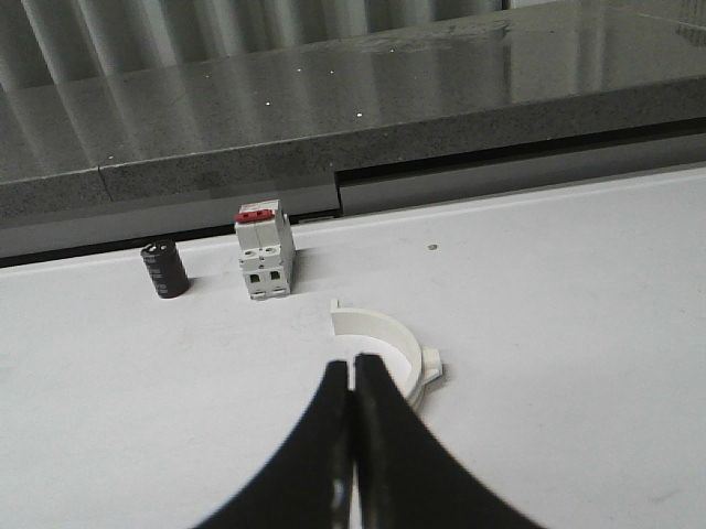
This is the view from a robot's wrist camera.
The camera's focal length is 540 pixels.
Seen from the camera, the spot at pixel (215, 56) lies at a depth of 1.072 m.
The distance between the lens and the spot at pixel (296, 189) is 0.576 m.
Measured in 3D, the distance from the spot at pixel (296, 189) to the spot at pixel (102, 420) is 0.295 m.
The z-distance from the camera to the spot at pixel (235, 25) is 1.025 m.
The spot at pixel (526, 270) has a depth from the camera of 0.446 m.
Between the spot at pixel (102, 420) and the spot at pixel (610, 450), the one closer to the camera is the spot at pixel (610, 450).
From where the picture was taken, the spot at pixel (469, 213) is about 0.544 m away.
